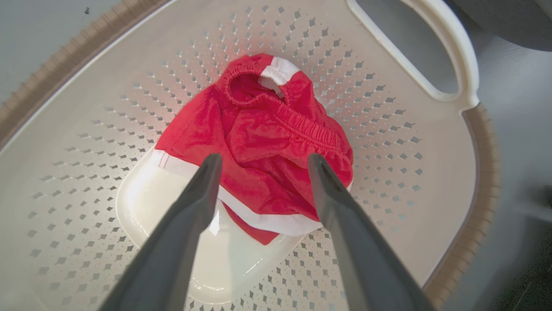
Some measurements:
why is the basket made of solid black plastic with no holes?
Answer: it's actually a pale, off-white basket with lots of small holes in it.
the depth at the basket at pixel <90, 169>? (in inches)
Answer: 7.6 in
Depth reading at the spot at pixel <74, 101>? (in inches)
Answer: 5.3 in
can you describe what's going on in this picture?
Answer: a gripper's two dark fingers are pointing down into a pale laundry basket with perforated sides. a crumpled red piece of clothing with white trim is lying at the bottom. the floor around the basket looks grey.
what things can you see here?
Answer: a basket, a red and white garment, gripper fingers
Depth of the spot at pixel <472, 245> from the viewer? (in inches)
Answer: 5.0 in
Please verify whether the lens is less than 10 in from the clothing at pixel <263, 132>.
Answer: yes
